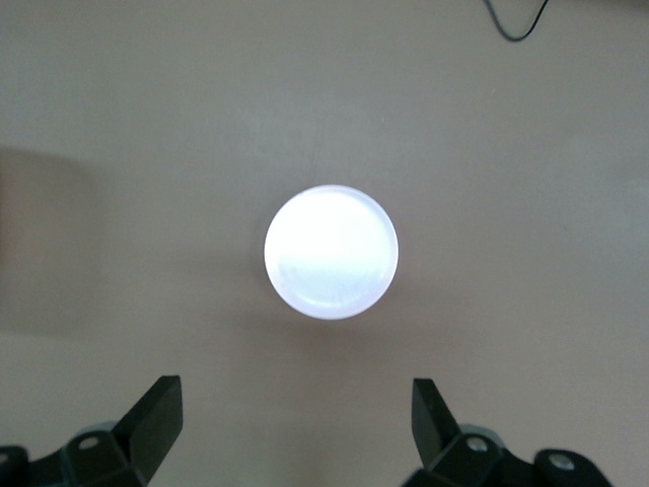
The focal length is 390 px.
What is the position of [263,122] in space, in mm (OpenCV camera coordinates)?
(-87, -168, 534)

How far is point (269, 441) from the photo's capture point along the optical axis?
1.944ft

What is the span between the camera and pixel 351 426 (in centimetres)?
59.3

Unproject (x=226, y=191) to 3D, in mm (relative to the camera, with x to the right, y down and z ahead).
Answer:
(-139, -75, 545)

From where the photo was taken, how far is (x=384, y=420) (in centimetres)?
59.3

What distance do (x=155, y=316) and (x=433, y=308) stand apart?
1.323ft

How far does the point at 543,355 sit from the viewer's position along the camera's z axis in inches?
23.14

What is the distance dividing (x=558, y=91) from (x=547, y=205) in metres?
0.158

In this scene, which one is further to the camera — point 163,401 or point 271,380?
point 271,380

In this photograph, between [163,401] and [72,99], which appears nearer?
[163,401]

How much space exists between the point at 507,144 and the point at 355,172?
0.218 meters

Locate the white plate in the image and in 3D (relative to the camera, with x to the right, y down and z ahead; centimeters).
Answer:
(330,251), at (0.4, 0.8, 55.5)

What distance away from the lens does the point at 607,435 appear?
60.6cm

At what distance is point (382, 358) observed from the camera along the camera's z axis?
0.581 meters

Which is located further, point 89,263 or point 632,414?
point 632,414

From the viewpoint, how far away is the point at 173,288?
0.560 m

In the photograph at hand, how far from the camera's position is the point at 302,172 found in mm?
544

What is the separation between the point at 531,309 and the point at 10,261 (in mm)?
754
